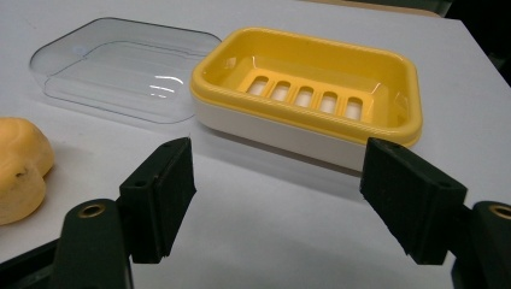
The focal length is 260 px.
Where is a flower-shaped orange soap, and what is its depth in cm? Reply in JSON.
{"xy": [17, 169], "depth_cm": 11.3}
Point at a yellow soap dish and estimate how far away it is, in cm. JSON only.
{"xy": [313, 90], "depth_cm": 19.2}
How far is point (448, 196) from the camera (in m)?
0.07
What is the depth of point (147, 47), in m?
0.25
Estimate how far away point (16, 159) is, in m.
0.12
